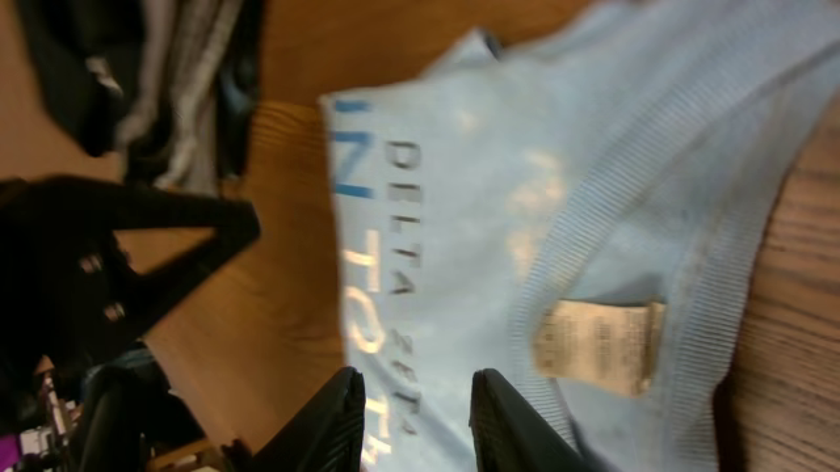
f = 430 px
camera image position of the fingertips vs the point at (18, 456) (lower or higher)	higher
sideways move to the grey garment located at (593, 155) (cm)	right by 6.0
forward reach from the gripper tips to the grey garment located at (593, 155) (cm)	7.1
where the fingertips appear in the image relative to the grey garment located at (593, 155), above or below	below
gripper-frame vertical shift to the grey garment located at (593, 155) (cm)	up by 3.6
